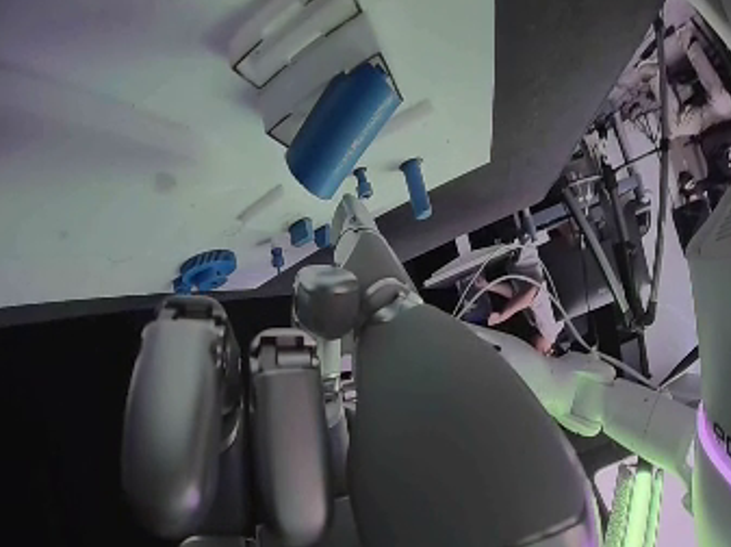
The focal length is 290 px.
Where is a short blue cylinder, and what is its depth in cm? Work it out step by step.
Location: (352, 109)
Edges: (301, 183), (381, 69)
Size in pixels = sqrt((381 - 301)^2 + (183 - 69)^2) = 139 px
Physical size: about 5.8 cm
Depth = focal length * physical size / size in pixels = 290 * 5.8 / 139 = 12.1 cm
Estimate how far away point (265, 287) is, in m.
0.457
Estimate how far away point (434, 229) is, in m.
0.545
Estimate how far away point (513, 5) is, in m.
0.122
